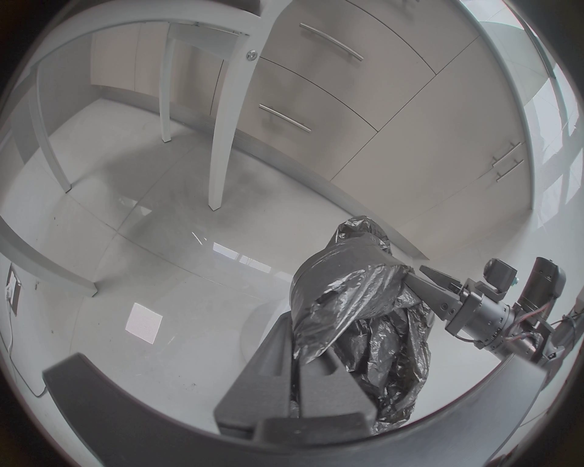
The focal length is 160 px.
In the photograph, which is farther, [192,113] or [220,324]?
[192,113]

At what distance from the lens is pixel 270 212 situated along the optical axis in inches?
19.13

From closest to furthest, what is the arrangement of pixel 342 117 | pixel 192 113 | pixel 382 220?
1. pixel 342 117
2. pixel 192 113
3. pixel 382 220

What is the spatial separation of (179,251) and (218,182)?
0.598 feet

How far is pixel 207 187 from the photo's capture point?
419mm

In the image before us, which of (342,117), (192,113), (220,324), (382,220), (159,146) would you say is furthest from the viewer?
(382,220)

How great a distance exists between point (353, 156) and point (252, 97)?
13.08 inches

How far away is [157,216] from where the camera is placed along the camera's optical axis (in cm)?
31.7

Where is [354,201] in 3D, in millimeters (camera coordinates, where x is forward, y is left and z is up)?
(631, -264, 135)

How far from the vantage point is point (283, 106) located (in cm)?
34.9

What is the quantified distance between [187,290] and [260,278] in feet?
0.564

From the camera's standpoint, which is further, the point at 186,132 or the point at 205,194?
the point at 186,132

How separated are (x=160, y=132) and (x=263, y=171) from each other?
1.393 ft

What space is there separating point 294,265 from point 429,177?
0.520 meters

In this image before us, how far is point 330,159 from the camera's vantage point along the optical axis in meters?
0.451

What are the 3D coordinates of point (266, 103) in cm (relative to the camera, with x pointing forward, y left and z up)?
(34.7, 6.7, 34.9)

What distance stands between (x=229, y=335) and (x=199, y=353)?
76 mm

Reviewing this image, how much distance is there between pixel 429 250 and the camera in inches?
26.75

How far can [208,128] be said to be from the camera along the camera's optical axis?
48.5 centimetres

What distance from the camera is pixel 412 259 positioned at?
2.764 feet

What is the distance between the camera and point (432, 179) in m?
0.392

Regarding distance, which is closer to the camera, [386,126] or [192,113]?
[386,126]

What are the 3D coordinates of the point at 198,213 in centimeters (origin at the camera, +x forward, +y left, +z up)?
(37.4, 24.4, 5.0)
